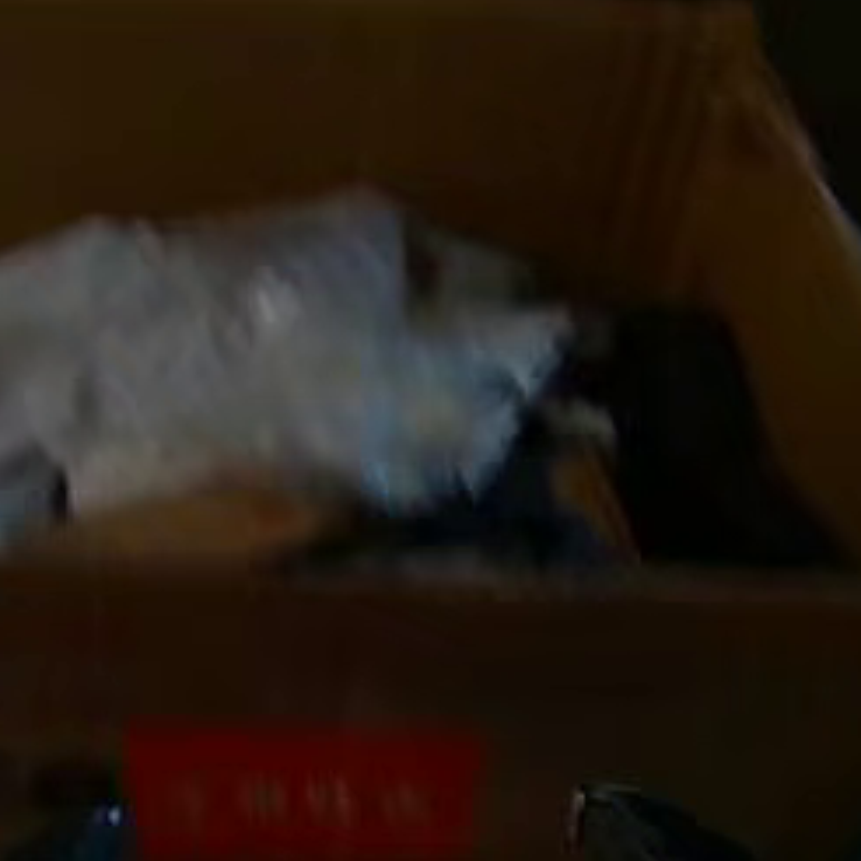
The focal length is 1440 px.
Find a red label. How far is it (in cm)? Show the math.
Location: (292, 796)
Opposite edges: (123, 796), (480, 802)
Apparent span = sqrt((480 - 123)^2 + (802 - 796)^2) = 357 px
Actual span ≈ 9.7 cm
Depth = focal length * actual span / apparent span = 1440 * 9.7 / 357 = 39.1 cm
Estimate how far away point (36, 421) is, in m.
0.510
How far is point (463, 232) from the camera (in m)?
0.590
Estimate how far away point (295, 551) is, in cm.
45.3
